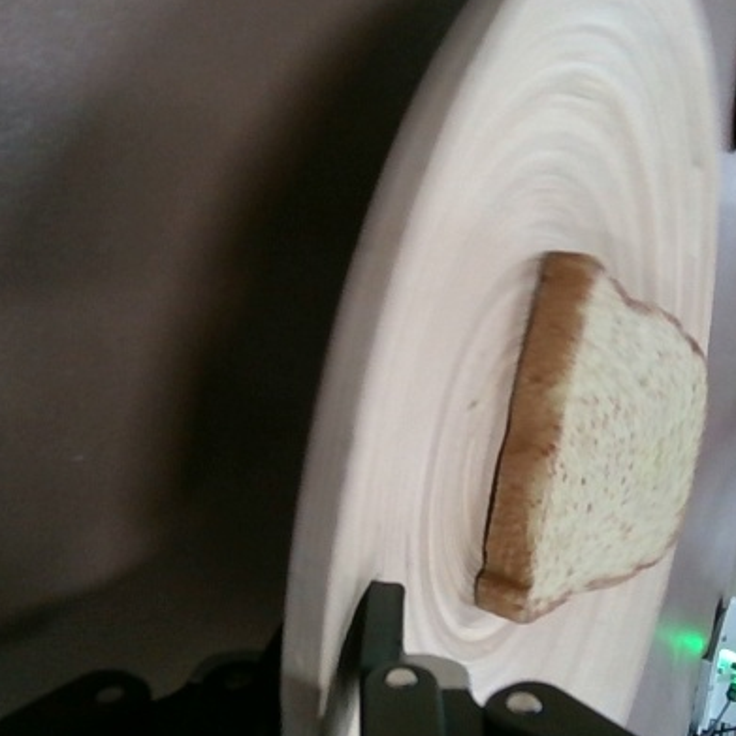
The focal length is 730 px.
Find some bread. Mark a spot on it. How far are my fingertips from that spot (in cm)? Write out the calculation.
Where the fingertips would meet: at (344, 653), depth ≈ 16.4 cm
Bread: at (607, 401), depth ≈ 25.6 cm
Ahead = object depth - fingertip depth = 25.6 - 16.4 = 9.2 cm
Right of the fingertips ≈ 8.7 cm
Down from the fingertips ≈ -5.4 cm
Distance = √(ahead² + right² + down²) = √(9.2² + 8.7² + (-5.4)²) = 13.8 cm
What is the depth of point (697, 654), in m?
1.033
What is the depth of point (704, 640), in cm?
107.2
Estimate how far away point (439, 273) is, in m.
0.185
